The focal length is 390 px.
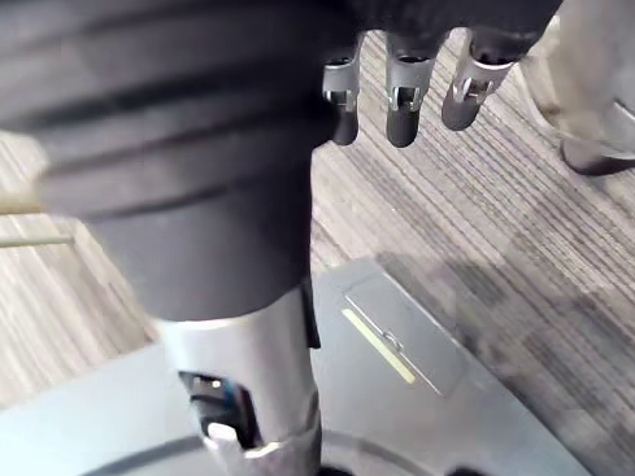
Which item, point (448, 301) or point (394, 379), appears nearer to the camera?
point (394, 379)

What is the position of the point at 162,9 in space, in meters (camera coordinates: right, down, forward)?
(-0.015, -0.023, 0.040)

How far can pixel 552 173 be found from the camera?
1.243ft

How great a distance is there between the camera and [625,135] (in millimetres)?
180

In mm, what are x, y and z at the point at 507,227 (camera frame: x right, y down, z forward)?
(205, -11, 412)

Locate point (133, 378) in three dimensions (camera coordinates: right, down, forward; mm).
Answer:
(-110, 84, 241)

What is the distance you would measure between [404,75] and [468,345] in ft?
1.311

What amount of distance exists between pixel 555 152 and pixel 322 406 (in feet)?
1.062

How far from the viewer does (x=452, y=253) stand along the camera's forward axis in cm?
45.1

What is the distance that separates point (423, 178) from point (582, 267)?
189mm

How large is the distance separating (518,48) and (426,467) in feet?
0.982

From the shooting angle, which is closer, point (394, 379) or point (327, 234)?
point (394, 379)

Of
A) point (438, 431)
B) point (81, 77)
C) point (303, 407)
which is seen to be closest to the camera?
point (81, 77)

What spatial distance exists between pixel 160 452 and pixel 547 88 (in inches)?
11.57

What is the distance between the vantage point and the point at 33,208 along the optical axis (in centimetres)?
43.7

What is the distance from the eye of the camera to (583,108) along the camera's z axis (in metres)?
0.188

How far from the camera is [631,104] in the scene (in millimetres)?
156

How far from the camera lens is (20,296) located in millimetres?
1141

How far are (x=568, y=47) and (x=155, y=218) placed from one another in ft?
0.642

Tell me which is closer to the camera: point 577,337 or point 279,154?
point 279,154

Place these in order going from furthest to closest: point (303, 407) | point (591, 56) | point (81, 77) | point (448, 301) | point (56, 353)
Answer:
point (56, 353), point (448, 301), point (591, 56), point (303, 407), point (81, 77)

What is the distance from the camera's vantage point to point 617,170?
0.341 meters

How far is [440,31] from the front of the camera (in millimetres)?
77
